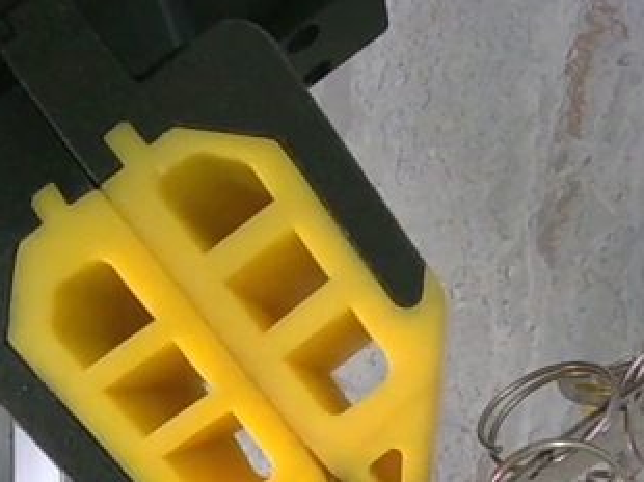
**what is distance of the spot at pixel 44,215 to the camera
A. 172 mm
B. 53 mm
C. 309 mm
D. 95 mm**
D. 95 mm

**Determine whether the spot at pixel 138,462 is located at a distance greater than 200 mm from the camera.
A. No
B. Yes**
A. No

**closest to cam between the spot at pixel 127,90 and the spot at pixel 489,92?
A. the spot at pixel 127,90
B. the spot at pixel 489,92**
A. the spot at pixel 127,90

**Estimate how far the spot at pixel 88,192 lies from the spot at pixel 44,215 in the physical scene.**
6 mm.

**At what distance from the camera does the spot at pixel 88,192 appear?
A. 181 mm
B. 95 mm
C. 345 mm**
B. 95 mm

**Please determine how far apart the spot at pixel 264,212 and the spot at pixel 431,306 are.**
23 mm.

**How far is the spot at pixel 138,462 away from the spot at pixel 489,92?
A. 264 mm
B. 62 mm
C. 30 mm
D. 128 mm**
A. 264 mm

